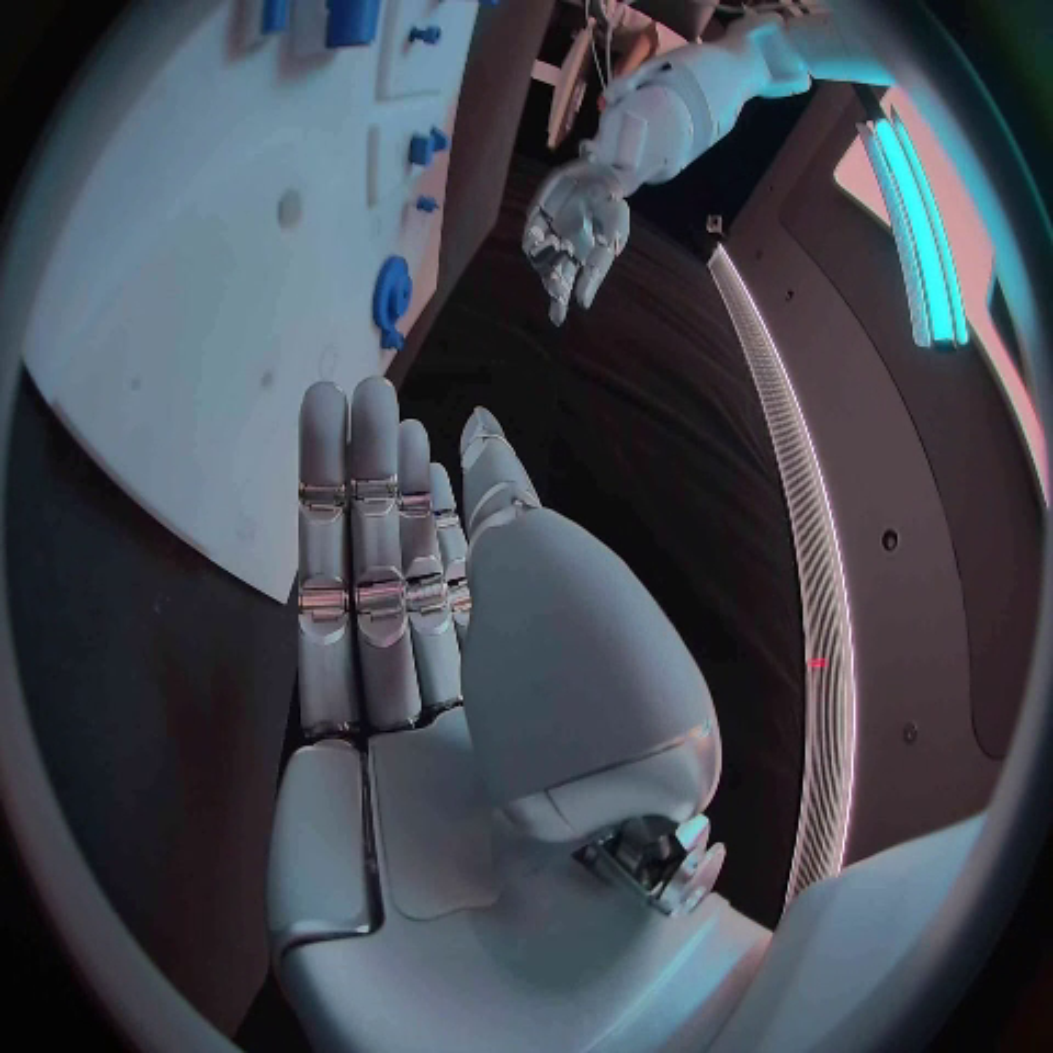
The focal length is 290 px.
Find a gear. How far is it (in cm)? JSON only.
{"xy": [391, 297], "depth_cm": 23.5}
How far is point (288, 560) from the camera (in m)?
0.207
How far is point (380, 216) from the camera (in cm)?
17.5
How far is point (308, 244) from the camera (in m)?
0.119
